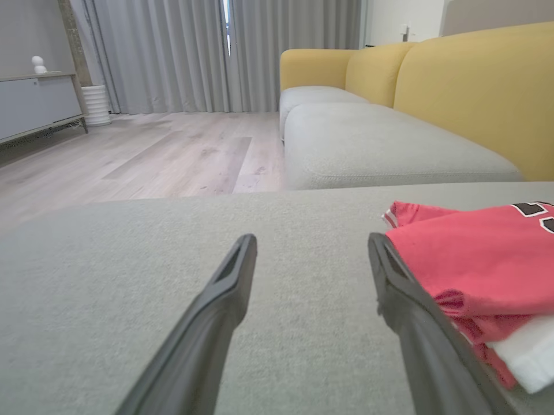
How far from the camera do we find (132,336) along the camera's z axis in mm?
200

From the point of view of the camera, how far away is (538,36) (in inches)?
24.80

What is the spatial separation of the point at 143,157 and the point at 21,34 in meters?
1.613

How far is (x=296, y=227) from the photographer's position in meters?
0.310

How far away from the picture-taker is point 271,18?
3170 millimetres

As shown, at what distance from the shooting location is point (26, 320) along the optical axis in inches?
8.81

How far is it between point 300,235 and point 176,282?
0.125 meters

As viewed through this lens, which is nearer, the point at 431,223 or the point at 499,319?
the point at 499,319

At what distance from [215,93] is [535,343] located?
3.768 metres

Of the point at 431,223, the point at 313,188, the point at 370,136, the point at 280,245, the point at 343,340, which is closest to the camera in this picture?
the point at 343,340

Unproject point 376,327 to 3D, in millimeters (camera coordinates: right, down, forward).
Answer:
(70, 84, 188)

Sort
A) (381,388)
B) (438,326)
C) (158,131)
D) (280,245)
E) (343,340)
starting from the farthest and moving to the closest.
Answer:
(158,131) → (280,245) → (343,340) → (381,388) → (438,326)

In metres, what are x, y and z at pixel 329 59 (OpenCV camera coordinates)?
(0.465, -1.325, 2.512)

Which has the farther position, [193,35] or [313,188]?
[193,35]

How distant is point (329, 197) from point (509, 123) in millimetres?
668

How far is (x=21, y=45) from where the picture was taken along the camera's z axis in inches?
93.08

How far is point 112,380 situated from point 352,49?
376.6cm

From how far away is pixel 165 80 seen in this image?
346.2 centimetres

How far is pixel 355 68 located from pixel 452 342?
8.254ft

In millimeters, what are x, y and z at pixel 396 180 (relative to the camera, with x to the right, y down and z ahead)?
(257, -60, 588)

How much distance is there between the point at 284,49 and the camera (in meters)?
3.296

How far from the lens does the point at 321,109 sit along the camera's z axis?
121.4cm

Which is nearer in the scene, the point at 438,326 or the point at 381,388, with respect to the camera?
the point at 438,326
